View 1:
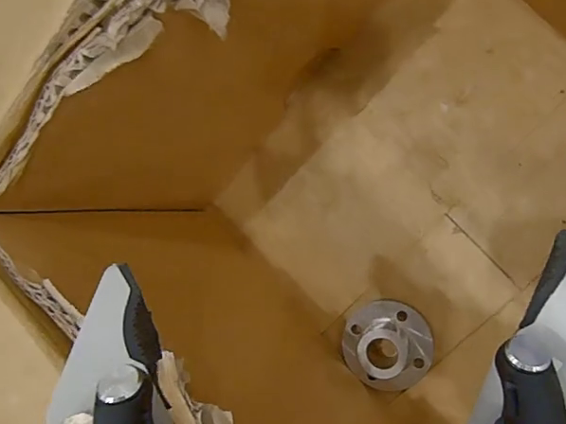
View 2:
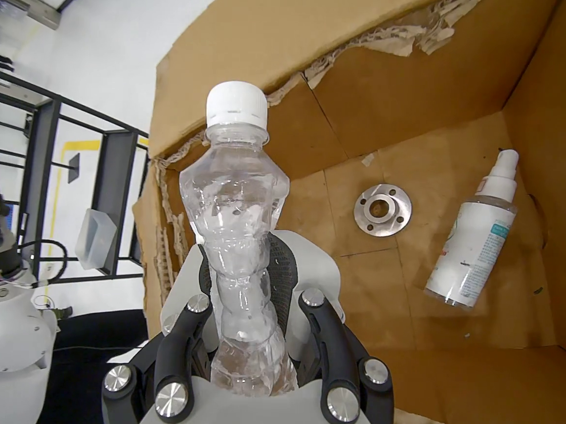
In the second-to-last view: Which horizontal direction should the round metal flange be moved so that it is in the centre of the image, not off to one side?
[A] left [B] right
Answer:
A
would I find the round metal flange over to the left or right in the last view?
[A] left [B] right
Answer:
B
